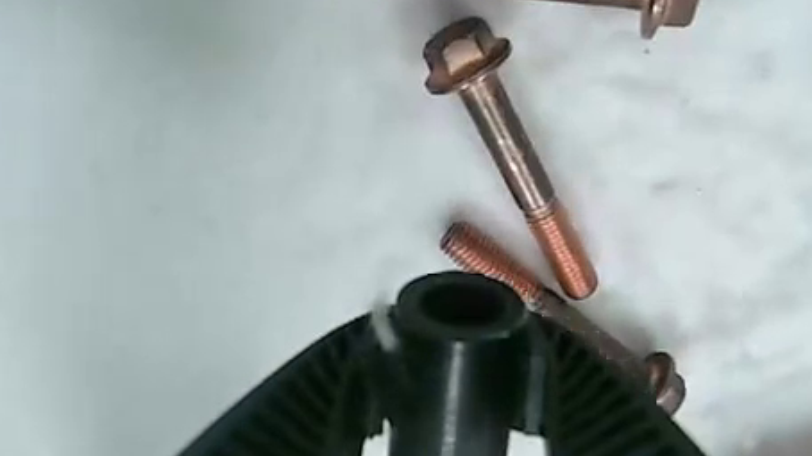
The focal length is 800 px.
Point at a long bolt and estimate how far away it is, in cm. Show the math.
Pixel: (465, 244)
Edges: (449, 229), (683, 394)
Apparent size = √((683 − 449)² + (394 − 229)²) = 286 px
True size ≈ 7.3 cm
Distance = focal length × true size ÷ apparent size = 800 × 7.3 ÷ 286 = 20.4 cm
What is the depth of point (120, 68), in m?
0.19
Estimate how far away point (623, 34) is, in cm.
17.6
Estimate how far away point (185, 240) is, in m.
0.21
